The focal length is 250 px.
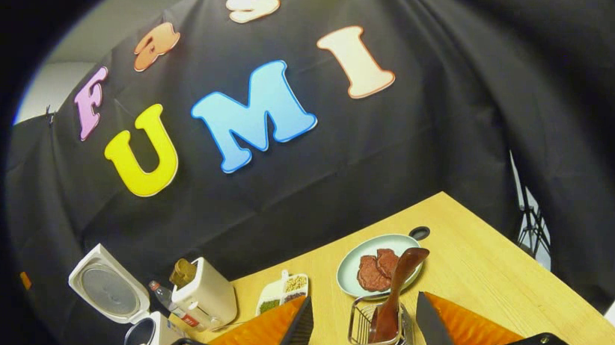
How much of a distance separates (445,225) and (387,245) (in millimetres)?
153

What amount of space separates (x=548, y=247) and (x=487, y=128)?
594 mm

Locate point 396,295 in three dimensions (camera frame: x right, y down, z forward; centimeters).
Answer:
(10.3, 17.2, 24.5)

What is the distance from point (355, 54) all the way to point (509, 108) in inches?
20.53

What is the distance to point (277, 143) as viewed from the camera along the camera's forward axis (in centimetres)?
76.3

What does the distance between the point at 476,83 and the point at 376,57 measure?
0.34 meters

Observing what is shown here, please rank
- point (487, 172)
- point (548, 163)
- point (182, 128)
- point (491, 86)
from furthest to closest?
1. point (182, 128)
2. point (487, 172)
3. point (491, 86)
4. point (548, 163)

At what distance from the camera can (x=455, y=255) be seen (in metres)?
0.38

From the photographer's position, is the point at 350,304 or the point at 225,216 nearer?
the point at 350,304

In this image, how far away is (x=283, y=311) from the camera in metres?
0.12

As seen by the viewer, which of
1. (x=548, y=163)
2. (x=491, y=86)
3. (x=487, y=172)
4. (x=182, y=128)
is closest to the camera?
(x=548, y=163)

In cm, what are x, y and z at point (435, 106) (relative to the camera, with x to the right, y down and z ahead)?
(40.2, -26.1, 68.3)

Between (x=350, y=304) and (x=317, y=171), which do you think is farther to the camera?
(x=317, y=171)

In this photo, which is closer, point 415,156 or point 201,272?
point 201,272

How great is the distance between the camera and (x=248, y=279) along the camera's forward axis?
711 millimetres

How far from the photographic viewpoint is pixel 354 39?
2.263 feet

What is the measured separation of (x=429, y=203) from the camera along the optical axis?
610 mm

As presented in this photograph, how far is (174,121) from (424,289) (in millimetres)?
897

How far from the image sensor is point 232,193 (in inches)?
30.76

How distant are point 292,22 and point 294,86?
298mm

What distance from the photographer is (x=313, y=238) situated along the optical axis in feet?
2.64

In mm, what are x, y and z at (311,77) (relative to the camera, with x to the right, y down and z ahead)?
(-1, -350, 725)

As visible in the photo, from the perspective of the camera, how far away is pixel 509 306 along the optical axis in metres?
0.20
